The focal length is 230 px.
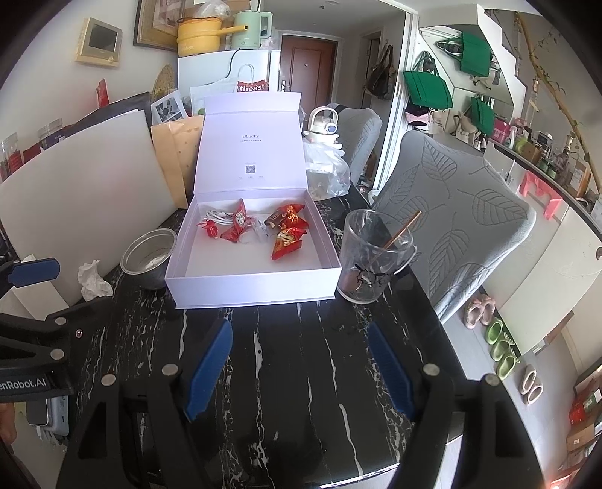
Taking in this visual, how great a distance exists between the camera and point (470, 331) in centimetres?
114.4

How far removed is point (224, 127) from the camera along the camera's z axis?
17.13 inches

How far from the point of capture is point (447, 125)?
1.672m

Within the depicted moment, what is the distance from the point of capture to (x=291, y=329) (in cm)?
28.0

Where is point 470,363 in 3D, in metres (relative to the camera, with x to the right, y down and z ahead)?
(1.009, 0.609, 0.989)

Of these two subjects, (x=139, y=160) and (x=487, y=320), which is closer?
(x=139, y=160)

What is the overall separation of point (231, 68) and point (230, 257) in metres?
1.020

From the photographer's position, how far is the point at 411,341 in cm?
27.5

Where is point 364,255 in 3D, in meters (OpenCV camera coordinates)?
(0.072, -0.005, 0.250)

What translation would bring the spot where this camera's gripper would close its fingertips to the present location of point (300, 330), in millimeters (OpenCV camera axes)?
(1, 51, 151)

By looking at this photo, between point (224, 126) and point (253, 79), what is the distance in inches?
28.10

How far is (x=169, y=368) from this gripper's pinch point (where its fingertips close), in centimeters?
7.8

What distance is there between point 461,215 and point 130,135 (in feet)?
2.290

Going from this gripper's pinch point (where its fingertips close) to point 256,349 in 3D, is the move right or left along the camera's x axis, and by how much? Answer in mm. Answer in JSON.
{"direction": "left", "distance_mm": 51}

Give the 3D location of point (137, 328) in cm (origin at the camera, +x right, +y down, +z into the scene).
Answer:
(-22.0, 9.2, 24.8)

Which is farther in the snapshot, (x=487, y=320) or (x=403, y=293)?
(x=487, y=320)

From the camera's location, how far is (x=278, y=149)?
1.451 ft

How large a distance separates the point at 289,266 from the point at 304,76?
13.420 feet

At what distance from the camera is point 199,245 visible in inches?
14.77

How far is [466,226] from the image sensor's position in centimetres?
39.9

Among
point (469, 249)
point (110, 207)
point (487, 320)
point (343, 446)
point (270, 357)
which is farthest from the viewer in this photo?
point (487, 320)

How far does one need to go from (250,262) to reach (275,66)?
1.060 metres

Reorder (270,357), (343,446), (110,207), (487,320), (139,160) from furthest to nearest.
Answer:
(487,320) → (139,160) → (110,207) → (270,357) → (343,446)

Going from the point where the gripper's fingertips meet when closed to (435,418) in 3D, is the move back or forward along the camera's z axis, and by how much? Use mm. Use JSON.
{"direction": "back", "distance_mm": 82}

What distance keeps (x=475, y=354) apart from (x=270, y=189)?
1465 mm

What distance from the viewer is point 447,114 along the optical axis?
1589 millimetres

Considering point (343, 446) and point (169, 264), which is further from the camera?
point (169, 264)
